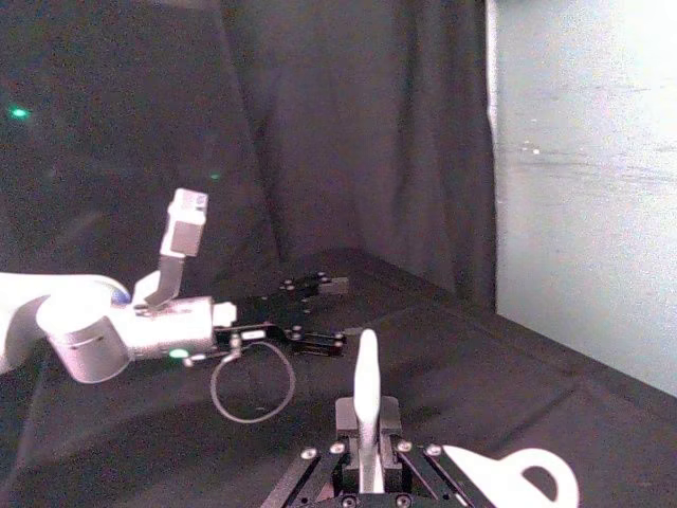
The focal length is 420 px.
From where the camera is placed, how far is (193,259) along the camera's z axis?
2.786ft

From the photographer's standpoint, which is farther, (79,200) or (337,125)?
(337,125)

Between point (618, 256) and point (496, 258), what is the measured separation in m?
0.26

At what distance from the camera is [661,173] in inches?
24.80

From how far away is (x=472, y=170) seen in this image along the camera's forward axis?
88.1cm

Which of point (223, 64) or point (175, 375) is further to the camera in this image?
point (223, 64)

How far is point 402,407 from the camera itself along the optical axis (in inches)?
17.94

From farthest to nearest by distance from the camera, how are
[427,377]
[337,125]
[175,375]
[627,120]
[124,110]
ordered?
[337,125] > [124,110] > [627,120] > [175,375] > [427,377]

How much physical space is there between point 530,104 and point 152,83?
69.4 centimetres

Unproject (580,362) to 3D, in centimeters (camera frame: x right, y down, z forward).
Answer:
(27.9, 12.4, 47.5)

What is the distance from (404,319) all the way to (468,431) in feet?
0.74

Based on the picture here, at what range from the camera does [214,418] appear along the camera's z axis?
472mm

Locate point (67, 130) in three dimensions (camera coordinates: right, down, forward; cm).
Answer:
(-46.2, -21.2, 70.4)

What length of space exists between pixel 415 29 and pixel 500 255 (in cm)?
51.7

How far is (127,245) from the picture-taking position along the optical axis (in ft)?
2.62

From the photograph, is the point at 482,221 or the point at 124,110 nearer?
the point at 124,110

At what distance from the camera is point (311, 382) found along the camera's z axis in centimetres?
51.8

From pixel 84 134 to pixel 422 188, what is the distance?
66.2cm

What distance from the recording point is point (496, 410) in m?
0.43

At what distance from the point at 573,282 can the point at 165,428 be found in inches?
29.73

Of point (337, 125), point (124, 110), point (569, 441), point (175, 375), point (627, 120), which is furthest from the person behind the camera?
point (337, 125)

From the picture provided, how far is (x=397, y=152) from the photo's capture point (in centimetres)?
88.9

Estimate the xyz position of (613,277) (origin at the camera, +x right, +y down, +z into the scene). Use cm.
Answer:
(49.3, 4.1, 73.9)
